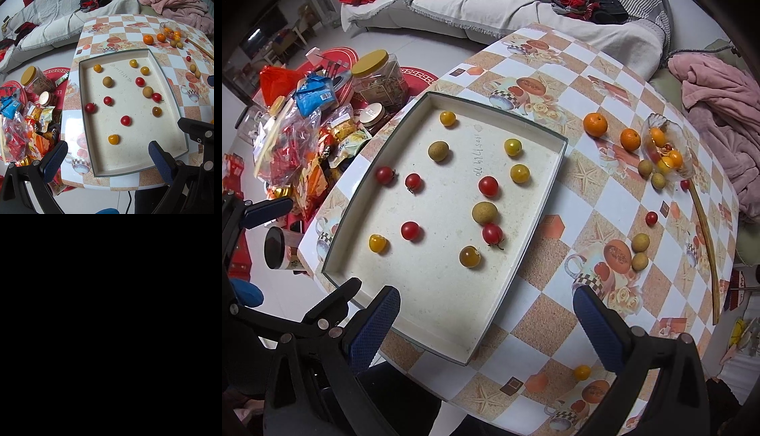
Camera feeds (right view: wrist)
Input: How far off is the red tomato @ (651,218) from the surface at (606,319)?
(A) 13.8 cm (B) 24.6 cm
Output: B
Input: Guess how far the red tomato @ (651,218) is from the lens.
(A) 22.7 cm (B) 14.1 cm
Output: A
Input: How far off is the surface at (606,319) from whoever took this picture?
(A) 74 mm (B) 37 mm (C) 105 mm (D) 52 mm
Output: A
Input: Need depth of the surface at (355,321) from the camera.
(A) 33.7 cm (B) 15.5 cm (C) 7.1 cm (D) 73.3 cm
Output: C
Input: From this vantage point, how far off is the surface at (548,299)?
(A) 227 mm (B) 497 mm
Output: A
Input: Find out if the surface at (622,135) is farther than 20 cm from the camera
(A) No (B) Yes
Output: B
